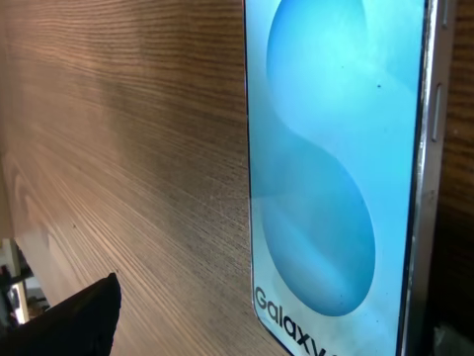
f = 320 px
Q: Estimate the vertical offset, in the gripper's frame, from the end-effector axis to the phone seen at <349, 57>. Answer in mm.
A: Go 65 millimetres up.
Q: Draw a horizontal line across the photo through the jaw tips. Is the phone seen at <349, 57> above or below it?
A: In the photo, the phone seen at <349, 57> is above the jaw tips.
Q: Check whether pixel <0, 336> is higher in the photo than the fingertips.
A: No.
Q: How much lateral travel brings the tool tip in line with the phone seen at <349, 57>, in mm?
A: 24 millimetres right or so.
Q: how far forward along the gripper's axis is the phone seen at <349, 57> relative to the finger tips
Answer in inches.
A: 0.6 inches more.
